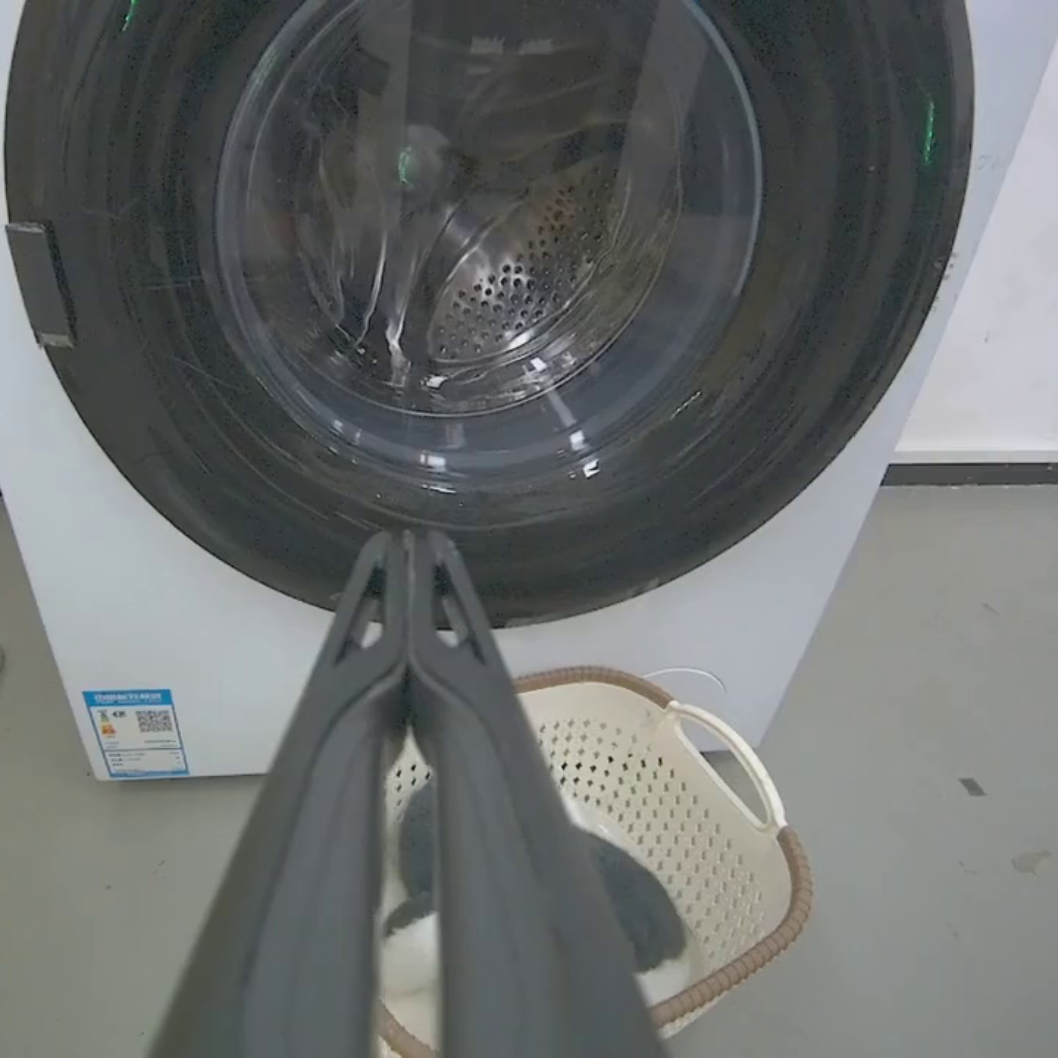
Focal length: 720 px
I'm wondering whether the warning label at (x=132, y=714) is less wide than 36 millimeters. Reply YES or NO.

NO

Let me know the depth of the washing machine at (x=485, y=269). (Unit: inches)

18.3 inches

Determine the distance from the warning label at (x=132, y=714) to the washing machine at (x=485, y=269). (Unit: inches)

17.4 inches

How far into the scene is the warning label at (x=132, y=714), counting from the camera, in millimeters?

584 millimeters

